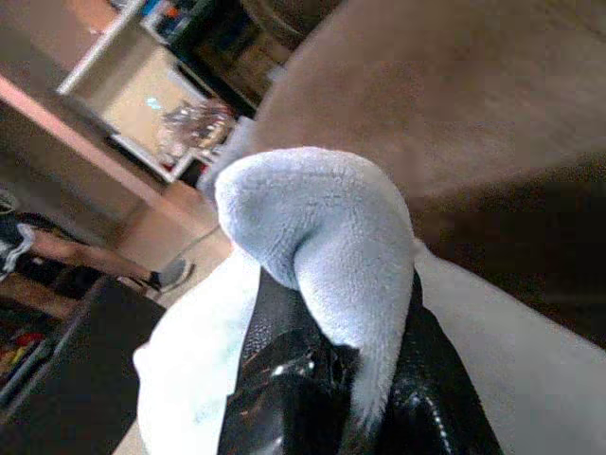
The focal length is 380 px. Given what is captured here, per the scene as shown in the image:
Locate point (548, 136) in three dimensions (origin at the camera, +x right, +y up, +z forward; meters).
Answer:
(0.112, 0.039, 0.175)

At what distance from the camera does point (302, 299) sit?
0.065 m

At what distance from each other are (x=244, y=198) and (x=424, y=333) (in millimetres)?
35

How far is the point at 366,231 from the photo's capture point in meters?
0.061

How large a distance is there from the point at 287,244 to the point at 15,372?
1517 millimetres

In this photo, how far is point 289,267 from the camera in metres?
0.067

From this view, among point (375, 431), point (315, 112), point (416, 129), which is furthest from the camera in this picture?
point (315, 112)

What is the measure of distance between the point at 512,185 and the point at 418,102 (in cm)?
7.6

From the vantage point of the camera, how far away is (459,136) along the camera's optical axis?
20.6cm

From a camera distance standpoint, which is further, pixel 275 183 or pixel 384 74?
pixel 384 74

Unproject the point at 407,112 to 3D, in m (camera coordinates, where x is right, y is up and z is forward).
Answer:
(0.065, 0.068, 0.237)

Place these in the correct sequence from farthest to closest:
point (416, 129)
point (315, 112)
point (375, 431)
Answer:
point (315, 112) > point (416, 129) > point (375, 431)

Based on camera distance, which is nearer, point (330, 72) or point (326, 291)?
point (326, 291)

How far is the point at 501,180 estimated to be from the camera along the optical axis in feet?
0.636

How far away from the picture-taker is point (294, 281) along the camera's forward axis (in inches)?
2.68

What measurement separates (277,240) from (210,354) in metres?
0.060

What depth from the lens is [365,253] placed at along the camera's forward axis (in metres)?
0.060

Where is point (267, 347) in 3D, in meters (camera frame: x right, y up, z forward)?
(-0.006, -0.020, 0.062)

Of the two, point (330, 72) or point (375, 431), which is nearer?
point (375, 431)

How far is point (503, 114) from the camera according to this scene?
0.189 m

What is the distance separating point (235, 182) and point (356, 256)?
22mm

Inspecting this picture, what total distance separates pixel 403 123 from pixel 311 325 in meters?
0.203

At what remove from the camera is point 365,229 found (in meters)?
0.061
